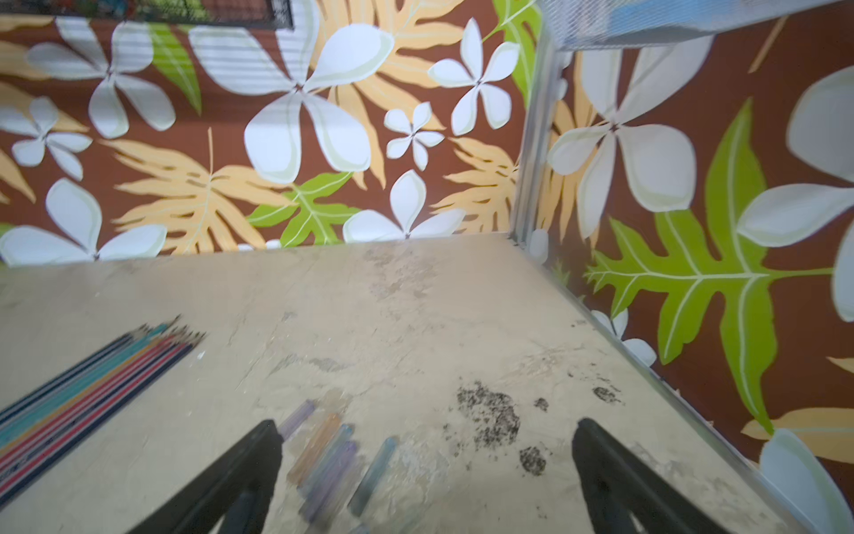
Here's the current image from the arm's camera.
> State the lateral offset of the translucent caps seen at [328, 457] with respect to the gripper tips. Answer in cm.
6.9 left
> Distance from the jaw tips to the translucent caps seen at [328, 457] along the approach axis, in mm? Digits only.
69
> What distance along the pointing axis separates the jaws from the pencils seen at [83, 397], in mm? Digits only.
110
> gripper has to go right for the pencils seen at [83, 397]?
no
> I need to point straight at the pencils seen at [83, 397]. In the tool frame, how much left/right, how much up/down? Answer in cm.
28.3 left, 11.3 down
